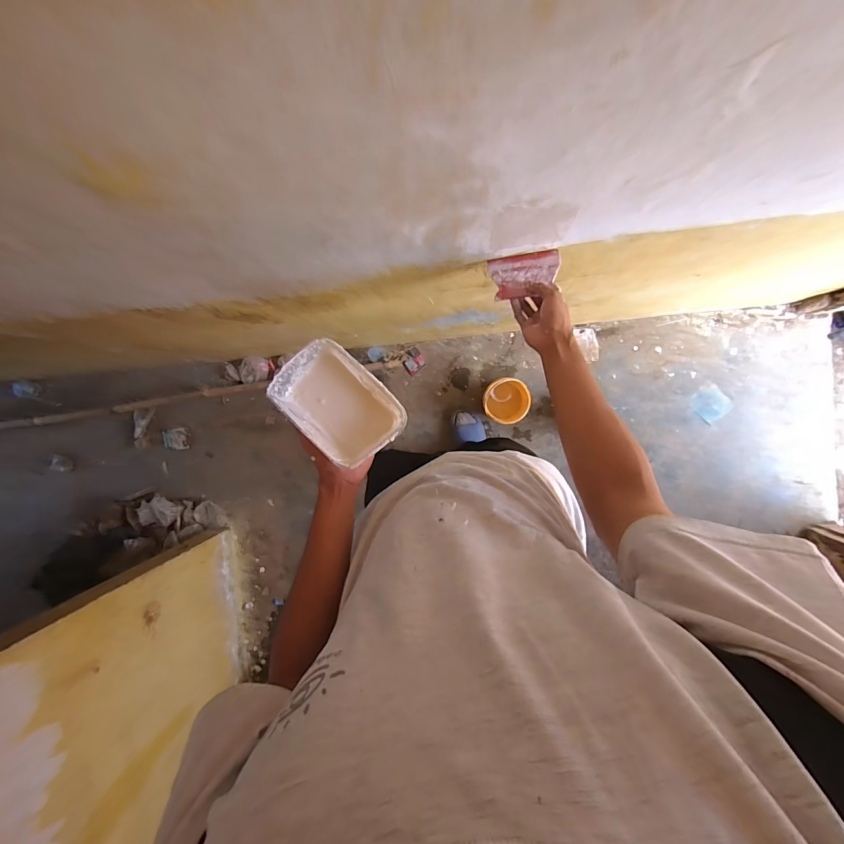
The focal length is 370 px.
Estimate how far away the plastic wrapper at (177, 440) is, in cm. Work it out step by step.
Opposite edges: (162, 438), (190, 438)
Physical size: about 12.4 cm
Size in the image = 190 - 162 = 28 px
Distance = focal length * physical size / size in the image = 370 * 12.4 / 28 = 163.9 cm
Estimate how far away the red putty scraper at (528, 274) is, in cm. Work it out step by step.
Opposite edges: (487, 274), (561, 260)
Physical size: about 12.7 cm
Size in the image = sqrt((561 - 487)^2 + (274 - 260)^2) = 75 px
Distance = focal length * physical size / size in the image = 370 * 12.7 / 75 = 62.7 cm
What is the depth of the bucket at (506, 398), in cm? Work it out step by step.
Opposite edges: (482, 401), (531, 401)
Physical size: about 18.1 cm
Size in the image = 531 - 482 = 49 px
Distance = focal length * physical size / size in the image = 370 * 18.1 / 49 = 136.7 cm
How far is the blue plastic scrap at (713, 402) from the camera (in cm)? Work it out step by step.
Opposite edges: (697, 390), (723, 417)
Physical size: about 13.9 cm
Size in the image = sqrt((723 - 697)^2 + (417 - 390)^2) = 37 px
Distance = focal length * physical size / size in the image = 370 * 13.9 / 37 = 139.0 cm
